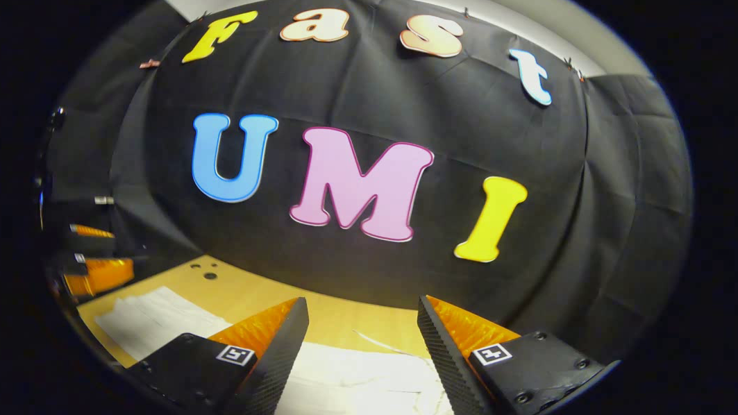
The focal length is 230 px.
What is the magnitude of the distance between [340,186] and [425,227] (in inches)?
10.79

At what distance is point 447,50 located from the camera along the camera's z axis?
450mm

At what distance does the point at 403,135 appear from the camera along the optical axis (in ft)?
1.775

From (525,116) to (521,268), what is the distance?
58.9cm

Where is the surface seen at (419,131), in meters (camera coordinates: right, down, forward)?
(0.133, -0.222, 0.536)

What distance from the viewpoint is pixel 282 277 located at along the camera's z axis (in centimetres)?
71.7

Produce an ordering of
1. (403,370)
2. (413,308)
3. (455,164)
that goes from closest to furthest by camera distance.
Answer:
1. (403,370)
2. (455,164)
3. (413,308)

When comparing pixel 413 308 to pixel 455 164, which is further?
pixel 413 308

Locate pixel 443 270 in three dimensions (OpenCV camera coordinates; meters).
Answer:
(0.245, 0.233, 0.668)

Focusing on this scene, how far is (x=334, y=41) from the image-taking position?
461 millimetres

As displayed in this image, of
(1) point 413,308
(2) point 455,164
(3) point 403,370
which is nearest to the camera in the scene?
(3) point 403,370

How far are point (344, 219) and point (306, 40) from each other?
63.0 centimetres

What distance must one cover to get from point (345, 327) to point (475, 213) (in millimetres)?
542

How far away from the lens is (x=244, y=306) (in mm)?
536

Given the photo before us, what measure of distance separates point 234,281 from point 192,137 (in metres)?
0.594

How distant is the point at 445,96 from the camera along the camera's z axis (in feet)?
1.650

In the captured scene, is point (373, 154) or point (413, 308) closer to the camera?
point (373, 154)

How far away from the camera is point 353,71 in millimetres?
492

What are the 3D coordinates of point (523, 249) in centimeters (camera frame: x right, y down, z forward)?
(54.0, 16.6, 62.7)

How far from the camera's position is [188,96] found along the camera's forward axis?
486 mm

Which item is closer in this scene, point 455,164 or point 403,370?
point 403,370

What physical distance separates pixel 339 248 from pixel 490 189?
1.609 ft

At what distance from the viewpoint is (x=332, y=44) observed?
0.465 m
